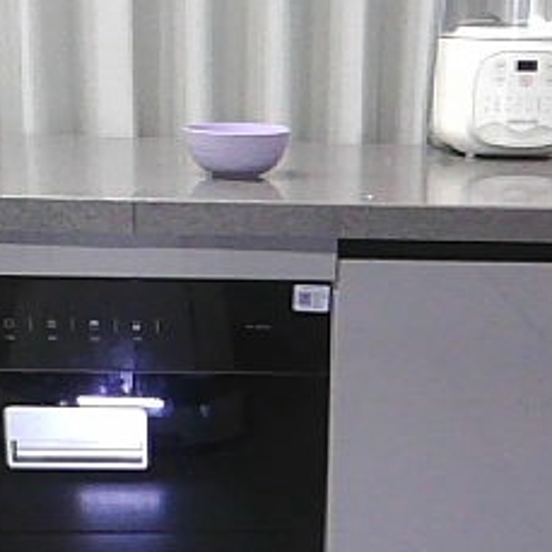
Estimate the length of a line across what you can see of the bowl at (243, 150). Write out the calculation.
Real size ≈ 11.5 cm
Edges: (189, 150), (283, 150)
Apparent size = 283 - 189 = 94 px
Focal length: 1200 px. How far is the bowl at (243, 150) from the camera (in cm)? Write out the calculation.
Depth = focal length * real size / apparent size = 1200 * 11.5 / 94 = 146.8 cm
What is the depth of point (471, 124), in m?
1.727
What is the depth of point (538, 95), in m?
1.716
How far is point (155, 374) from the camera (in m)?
1.390
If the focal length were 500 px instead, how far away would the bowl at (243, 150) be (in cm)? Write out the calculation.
Depth = focal length * real size / apparent size = 500 * 11.5 / 94 = 61.2 cm
